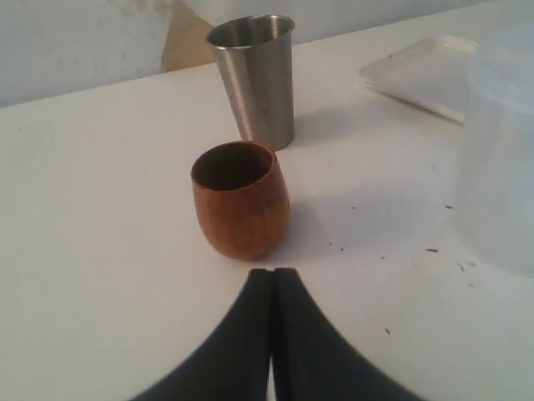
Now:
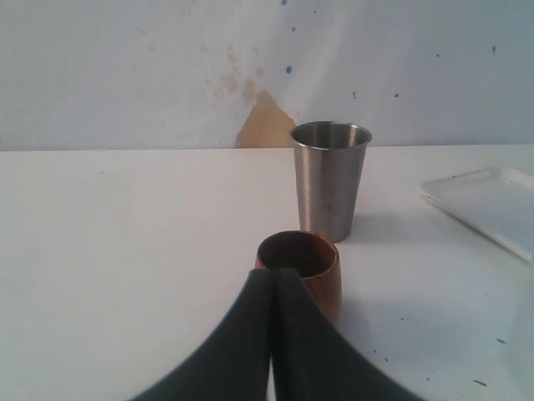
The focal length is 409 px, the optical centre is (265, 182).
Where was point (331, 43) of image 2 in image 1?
out of view
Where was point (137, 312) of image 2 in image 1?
[84, 262]
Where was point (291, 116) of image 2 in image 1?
[213, 23]
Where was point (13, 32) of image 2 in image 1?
out of view
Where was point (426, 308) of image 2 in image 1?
[375, 192]
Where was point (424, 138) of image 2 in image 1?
[358, 22]
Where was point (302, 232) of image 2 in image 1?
[236, 143]
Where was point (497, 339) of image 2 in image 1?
[444, 206]
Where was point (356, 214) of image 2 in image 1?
[298, 114]
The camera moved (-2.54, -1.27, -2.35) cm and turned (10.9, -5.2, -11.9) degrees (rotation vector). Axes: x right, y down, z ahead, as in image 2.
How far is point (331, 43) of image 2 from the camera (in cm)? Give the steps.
In image 1: out of view, so can't triangulate
Estimated depth ≈ 67.2 cm
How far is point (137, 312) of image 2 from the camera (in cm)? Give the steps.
In image 1: (84, 262)
Lens distortion: small
Corrected for the turn = (84, 262) rotated by (-10.9, 5.2, 11.9) degrees = (99, 305)
Shift in x = 99 − 137 = -38 px
Pixels from centre = 99 − 265 = -166 px
Depth = (focal length × move right − pixels from centre × move ahead) / shift = (409 × (-2.54) − (-166) × (-2.35)) / (-38) = (-1038.86 − 390.1) / (-38) = -1428.96 / (-38) = 37.6 cm
